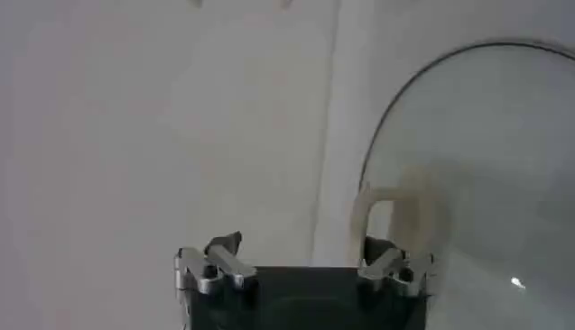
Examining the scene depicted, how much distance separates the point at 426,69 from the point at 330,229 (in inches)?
11.78

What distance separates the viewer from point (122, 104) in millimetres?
463

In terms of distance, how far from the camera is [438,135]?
0.23 m

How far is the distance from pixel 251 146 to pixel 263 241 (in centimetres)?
17.5

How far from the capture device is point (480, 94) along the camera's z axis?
0.19 m

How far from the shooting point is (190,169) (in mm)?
498

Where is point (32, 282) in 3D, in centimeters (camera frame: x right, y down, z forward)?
(-42.9, 19.8, 49.4)

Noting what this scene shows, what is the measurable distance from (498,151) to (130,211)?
510mm

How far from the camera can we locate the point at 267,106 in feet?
1.64

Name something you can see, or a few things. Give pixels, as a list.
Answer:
- glass cover (490, 169)
- handle (395, 208)

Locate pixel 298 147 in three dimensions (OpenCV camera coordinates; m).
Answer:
(0.019, -0.031, 0.521)

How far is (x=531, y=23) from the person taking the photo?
16.0 centimetres

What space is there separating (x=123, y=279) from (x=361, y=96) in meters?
0.50

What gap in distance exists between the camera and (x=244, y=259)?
1.783 ft

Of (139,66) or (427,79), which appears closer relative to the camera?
(427,79)

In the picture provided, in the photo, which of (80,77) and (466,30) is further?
(80,77)

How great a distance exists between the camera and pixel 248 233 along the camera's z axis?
536mm

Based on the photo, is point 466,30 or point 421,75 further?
point 421,75
